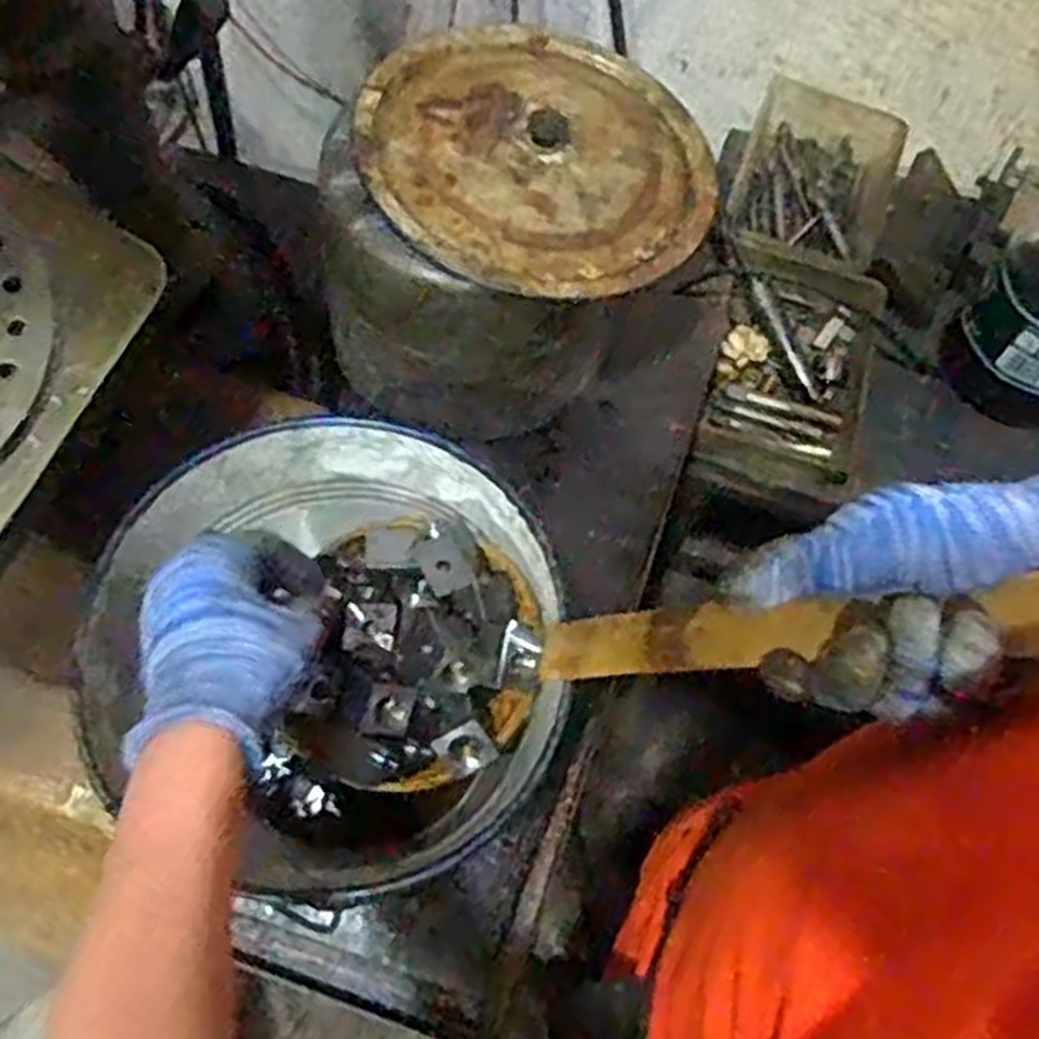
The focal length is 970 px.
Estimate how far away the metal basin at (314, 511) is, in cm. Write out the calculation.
Endpoints: (74, 693), (570, 693)
Real size ≈ 26.3 cm
Apparent size = 570 - 74 = 496 px
Depth = focal length * real size / apparent size = 970 * 26.3 / 496 = 51.4 cm
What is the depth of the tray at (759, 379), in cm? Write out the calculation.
Endpoints: (807, 261), (762, 497)
Real size ≈ 26.6 cm
Apparent size = sqrt((807 - 762)^2 + (497 - 261)^2) = 240 px
Depth = focal length * real size / apparent size = 970 * 26.6 / 240 = 107.5 cm
